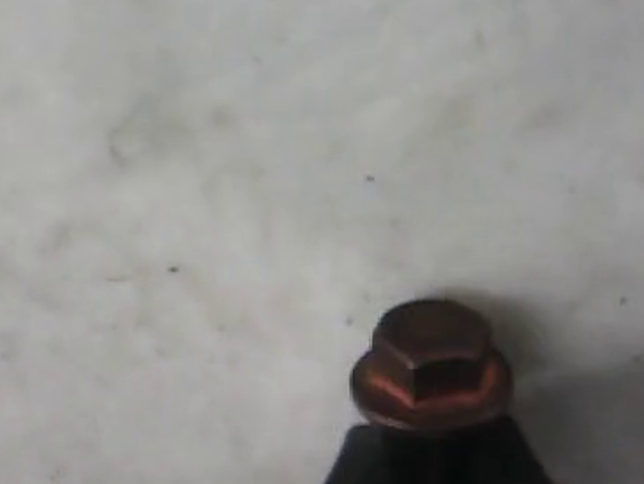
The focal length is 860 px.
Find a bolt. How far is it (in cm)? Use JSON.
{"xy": [434, 375], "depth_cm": 10.4}
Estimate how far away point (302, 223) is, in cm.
11.4
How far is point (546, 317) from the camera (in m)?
0.110
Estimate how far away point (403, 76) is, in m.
0.105
